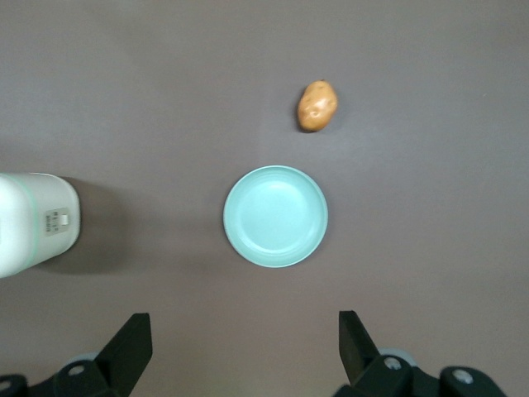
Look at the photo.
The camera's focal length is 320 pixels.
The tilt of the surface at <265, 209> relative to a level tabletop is 1°.
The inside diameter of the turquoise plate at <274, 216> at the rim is 18.6 centimeters.
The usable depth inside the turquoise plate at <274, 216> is 1.6 centimeters.
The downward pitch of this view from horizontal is 85°.
